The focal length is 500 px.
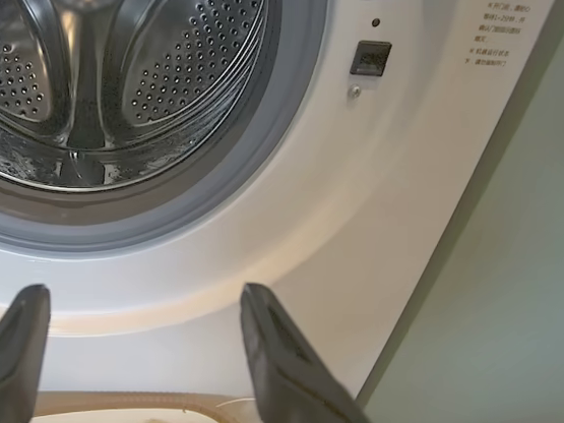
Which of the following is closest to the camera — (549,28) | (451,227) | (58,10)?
(549,28)

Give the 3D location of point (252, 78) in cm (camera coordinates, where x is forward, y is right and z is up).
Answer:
(38.0, -2.2, 9.8)

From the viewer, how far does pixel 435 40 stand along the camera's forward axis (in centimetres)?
36.0

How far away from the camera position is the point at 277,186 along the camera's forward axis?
0.407 m

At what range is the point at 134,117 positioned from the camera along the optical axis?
74.1 centimetres

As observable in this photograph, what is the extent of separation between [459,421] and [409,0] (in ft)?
1.601

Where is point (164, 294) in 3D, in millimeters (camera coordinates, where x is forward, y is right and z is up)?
(435, -103, -74)

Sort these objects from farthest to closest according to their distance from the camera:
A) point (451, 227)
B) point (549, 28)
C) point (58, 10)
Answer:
point (58, 10), point (451, 227), point (549, 28)

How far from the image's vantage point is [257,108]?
0.368m

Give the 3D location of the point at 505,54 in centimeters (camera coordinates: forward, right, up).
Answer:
(37.2, 14.1, 10.1)

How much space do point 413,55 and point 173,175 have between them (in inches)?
7.51

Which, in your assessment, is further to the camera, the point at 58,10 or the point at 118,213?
the point at 58,10

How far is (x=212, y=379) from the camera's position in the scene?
490 millimetres

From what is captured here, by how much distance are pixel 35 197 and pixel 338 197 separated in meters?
0.258

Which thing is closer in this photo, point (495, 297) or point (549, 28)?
point (549, 28)

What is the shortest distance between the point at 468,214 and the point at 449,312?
11.3 cm

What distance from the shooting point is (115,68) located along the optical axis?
0.699 meters

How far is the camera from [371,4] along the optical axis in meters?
0.351

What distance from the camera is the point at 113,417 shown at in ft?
1.526

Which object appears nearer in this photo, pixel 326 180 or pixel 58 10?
pixel 326 180

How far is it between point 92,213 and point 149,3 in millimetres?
390

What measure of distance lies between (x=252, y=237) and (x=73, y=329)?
0.604 feet

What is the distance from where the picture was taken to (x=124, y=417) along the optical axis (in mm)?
470
